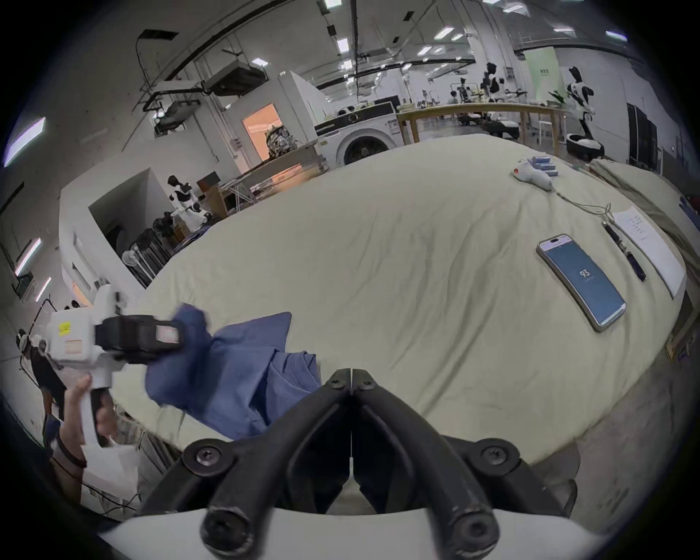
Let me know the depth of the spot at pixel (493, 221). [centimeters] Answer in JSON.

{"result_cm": 28.6}

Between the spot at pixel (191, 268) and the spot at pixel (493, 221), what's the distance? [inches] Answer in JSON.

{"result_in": 37.6}

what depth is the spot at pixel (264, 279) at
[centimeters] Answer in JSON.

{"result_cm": 40.5}

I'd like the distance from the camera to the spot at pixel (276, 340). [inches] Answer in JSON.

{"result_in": 10.7}

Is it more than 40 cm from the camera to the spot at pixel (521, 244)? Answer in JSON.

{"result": false}

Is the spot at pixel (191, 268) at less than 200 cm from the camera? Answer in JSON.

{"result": true}

